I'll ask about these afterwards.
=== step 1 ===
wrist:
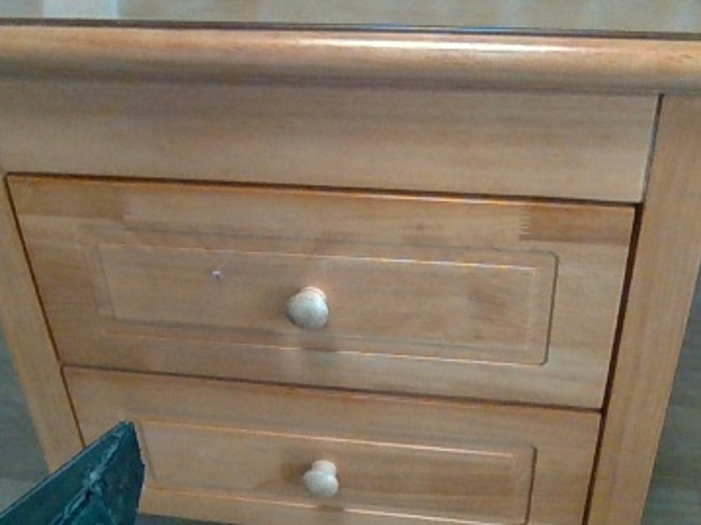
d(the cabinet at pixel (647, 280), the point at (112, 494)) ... 399 mm
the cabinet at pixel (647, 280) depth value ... 437 mm
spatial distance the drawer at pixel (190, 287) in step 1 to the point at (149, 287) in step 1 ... 28 mm
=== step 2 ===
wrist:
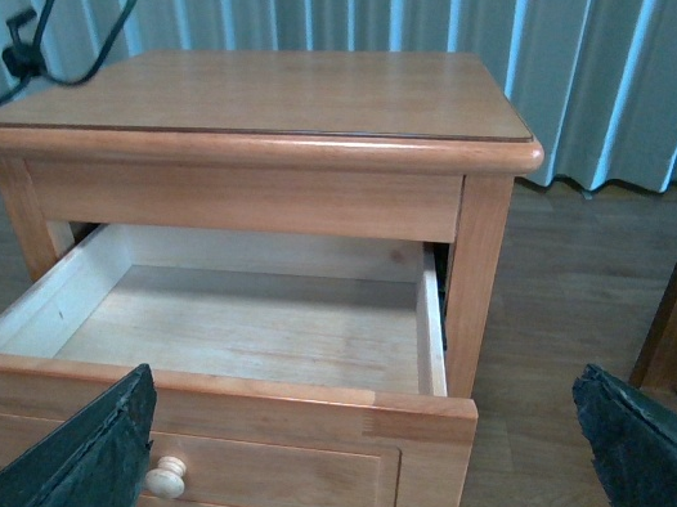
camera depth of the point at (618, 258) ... 1188 mm
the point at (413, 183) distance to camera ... 408 mm
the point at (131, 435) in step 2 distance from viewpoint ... 86 mm
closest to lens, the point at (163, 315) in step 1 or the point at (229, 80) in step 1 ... the point at (229, 80) in step 1
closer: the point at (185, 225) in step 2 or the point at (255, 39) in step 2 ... the point at (185, 225) in step 2
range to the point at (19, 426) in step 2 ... 333 mm
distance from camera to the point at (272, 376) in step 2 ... 454 mm
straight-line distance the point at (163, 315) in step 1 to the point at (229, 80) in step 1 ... 174 mm
